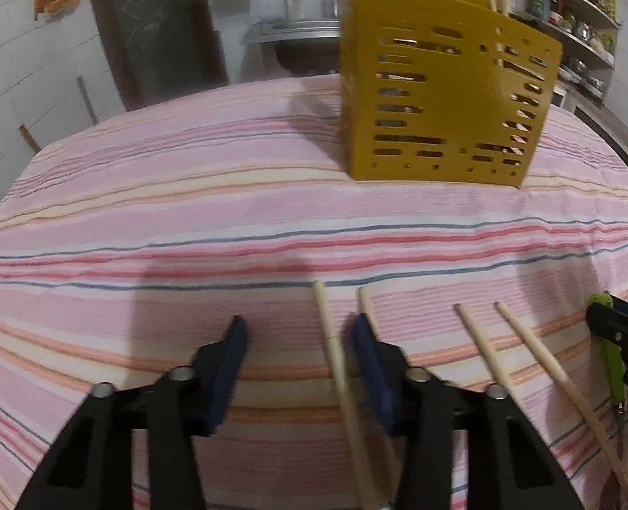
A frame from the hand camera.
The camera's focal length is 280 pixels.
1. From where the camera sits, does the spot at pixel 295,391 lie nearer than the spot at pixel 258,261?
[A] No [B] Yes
B
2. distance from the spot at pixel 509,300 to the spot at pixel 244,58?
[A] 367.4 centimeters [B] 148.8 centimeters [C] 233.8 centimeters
B
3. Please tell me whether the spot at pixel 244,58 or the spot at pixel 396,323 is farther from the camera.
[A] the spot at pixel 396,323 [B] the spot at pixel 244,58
B
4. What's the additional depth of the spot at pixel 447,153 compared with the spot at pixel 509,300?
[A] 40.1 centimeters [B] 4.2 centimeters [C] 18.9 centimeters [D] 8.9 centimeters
B
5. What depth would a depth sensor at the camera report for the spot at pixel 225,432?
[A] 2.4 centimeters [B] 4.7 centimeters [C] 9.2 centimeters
C
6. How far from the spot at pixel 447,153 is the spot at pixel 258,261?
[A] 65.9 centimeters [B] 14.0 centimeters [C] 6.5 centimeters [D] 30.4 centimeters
B
